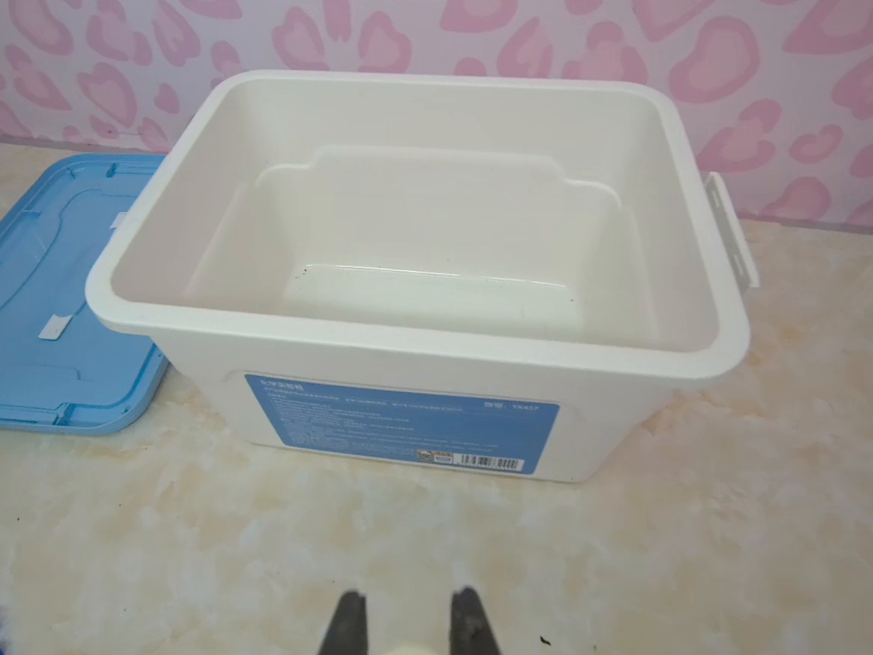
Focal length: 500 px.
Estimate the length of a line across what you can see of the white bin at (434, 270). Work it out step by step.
Actual span ≈ 32.5 cm
Opposite edges: (120, 224), (740, 300)
Span in the image = √((740 − 120)² + (300 − 224)²) = 625 px
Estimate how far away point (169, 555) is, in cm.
34.8
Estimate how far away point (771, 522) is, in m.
0.35
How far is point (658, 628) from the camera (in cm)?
31.3
